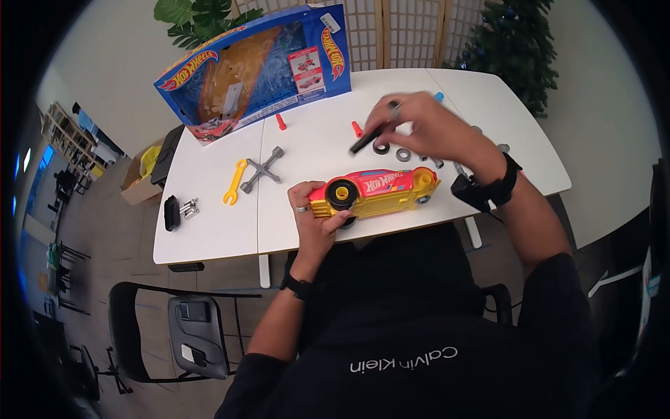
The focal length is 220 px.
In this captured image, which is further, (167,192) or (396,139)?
(167,192)

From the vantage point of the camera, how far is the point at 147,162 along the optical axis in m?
1.16

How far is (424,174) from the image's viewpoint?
13.51 inches

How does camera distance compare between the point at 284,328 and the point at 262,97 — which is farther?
the point at 262,97

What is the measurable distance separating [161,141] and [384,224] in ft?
5.89

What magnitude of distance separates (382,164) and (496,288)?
42.3 cm

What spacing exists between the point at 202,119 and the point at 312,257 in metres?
0.55

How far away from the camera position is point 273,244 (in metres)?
0.44

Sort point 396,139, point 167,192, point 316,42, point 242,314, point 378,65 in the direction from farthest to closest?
point 378,65 → point 242,314 → point 167,192 → point 316,42 → point 396,139

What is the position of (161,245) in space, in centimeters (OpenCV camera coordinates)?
(-52.4, 9.5, 45.6)

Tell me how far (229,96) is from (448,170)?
0.62 metres

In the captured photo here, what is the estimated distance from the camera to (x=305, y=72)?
0.49 metres

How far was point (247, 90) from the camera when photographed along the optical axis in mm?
536

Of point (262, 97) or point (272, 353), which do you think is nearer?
point (272, 353)

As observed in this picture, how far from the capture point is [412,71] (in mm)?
629

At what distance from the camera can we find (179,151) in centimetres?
60.6

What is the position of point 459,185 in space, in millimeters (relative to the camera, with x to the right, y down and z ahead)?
(171, -40, 273)

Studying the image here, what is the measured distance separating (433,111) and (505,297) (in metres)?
0.46

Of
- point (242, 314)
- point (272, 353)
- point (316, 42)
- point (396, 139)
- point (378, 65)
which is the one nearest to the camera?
point (396, 139)

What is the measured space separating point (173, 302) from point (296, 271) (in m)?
0.82

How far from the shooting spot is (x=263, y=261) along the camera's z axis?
3.820 ft

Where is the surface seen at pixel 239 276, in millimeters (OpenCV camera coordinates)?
(-599, 370, 1125)

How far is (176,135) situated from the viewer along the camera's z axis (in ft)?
3.58
